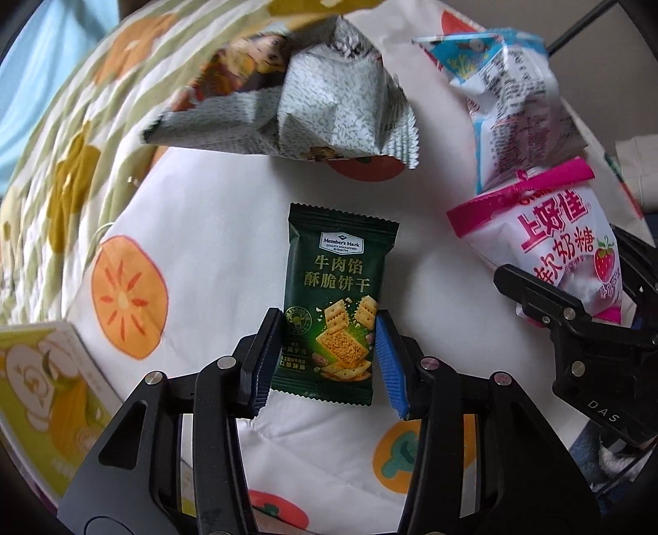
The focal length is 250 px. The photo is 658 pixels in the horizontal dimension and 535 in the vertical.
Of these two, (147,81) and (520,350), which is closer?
(520,350)

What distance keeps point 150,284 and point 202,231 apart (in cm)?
4.8

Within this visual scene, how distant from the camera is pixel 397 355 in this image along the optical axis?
0.267ft

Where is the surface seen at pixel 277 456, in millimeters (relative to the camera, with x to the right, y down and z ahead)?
(-29, 111, 104)

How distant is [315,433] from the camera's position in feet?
0.353

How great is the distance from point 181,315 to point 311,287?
7.6 cm

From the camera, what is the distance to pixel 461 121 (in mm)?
139

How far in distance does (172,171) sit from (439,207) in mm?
167

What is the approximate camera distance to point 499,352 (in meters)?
0.114

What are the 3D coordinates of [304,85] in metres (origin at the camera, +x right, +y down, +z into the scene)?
(-0.008, -0.053, 0.065)

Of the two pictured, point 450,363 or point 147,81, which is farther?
point 147,81

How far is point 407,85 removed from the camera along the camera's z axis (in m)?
0.144

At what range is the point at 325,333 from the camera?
0.107 m

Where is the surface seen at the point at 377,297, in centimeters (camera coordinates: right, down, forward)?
(2.2, 1.9, 11.2)

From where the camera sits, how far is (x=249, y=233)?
5.02 inches

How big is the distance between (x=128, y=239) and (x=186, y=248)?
0.054 metres

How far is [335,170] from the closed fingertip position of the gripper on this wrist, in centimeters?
8.2

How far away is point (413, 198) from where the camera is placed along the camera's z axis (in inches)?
5.14

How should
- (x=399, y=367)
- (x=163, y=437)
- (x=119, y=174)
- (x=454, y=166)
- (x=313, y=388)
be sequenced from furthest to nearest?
1. (x=119, y=174)
2. (x=454, y=166)
3. (x=313, y=388)
4. (x=399, y=367)
5. (x=163, y=437)

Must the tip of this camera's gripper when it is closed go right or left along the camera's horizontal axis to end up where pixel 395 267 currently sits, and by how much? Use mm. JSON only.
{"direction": "right", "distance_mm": 34}

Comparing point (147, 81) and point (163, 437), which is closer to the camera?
point (163, 437)

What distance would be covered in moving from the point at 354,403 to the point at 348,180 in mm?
114

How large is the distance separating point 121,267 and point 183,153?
0.286 ft

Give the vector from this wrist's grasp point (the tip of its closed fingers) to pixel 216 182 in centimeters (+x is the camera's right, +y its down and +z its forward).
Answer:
(-6.6, -7.8, 0.3)

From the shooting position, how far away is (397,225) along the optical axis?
0.116 metres

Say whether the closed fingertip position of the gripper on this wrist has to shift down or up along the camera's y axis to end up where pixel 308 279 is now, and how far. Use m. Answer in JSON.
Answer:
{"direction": "up", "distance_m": 0.024}

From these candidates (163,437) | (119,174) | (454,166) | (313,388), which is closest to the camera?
(163,437)
